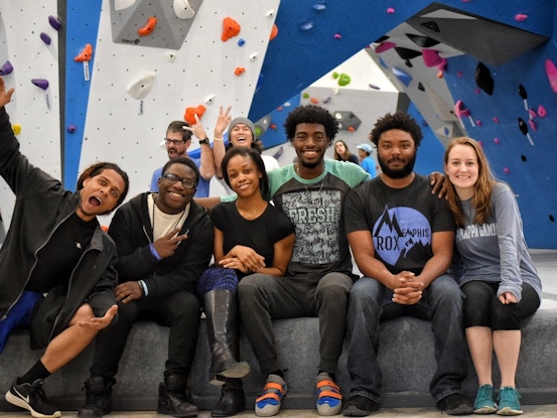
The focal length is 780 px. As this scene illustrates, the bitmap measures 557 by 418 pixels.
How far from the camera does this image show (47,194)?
341 centimetres

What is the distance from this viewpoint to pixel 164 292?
11.2 feet

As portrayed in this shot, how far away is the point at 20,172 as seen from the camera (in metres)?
3.41

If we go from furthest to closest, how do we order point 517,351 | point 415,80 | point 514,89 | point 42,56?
point 415,80, point 514,89, point 42,56, point 517,351

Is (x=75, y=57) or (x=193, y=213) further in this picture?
(x=75, y=57)

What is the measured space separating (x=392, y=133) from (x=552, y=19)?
4.63 m

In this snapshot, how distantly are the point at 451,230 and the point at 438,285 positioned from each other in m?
0.28

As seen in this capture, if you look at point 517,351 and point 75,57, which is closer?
point 517,351

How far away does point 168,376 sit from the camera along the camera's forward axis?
10.8 ft

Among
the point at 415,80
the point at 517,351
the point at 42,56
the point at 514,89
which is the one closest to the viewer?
the point at 517,351

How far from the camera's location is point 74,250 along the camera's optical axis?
3351 mm

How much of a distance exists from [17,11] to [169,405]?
3.97m

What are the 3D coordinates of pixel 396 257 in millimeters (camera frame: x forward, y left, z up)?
(3462, -520, -213)

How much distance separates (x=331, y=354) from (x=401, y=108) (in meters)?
12.0

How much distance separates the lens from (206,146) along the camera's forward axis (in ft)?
14.9

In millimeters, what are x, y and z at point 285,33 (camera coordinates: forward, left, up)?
(6817, -61, 1526)

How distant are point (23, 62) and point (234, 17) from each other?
171 centimetres

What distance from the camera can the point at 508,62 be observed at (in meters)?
8.12

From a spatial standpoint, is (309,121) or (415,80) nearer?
(309,121)

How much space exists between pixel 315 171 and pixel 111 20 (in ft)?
10.2

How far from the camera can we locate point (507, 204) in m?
3.38

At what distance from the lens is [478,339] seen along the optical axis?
322cm

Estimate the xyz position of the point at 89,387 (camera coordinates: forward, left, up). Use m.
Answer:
(3.27, 0.79, -0.75)
